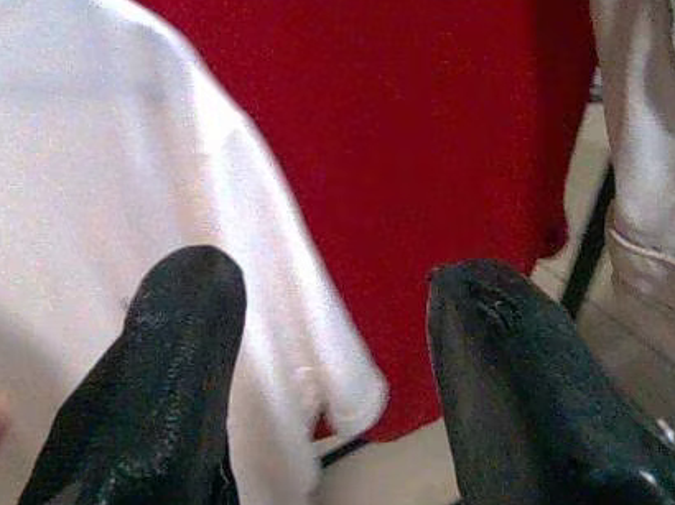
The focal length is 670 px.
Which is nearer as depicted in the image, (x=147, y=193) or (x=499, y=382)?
(x=499, y=382)

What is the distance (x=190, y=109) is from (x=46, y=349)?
0.200 m

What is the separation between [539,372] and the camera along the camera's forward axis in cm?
7.1

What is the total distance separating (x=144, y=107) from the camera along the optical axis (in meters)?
0.264

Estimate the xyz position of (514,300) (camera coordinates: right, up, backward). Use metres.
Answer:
(0.022, -0.006, -0.085)

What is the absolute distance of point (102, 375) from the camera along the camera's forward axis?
69 millimetres

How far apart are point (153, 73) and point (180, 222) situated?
7.2cm

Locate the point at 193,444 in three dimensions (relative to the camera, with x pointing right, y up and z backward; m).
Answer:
(-0.014, -0.019, -0.066)

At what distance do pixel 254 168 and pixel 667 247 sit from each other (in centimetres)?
27.8

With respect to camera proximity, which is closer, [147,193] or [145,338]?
[145,338]

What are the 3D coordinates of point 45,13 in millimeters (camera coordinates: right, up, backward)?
(-110, 90, -240)

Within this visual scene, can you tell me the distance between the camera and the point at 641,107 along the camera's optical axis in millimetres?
379

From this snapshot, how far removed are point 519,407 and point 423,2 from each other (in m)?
0.340

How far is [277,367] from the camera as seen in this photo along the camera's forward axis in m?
0.351

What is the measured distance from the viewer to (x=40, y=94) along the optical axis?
0.266 m

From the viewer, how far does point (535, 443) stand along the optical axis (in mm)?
67

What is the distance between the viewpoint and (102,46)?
0.246 metres

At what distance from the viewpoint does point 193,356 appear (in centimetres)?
7.1

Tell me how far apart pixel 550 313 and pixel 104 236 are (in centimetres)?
27.1
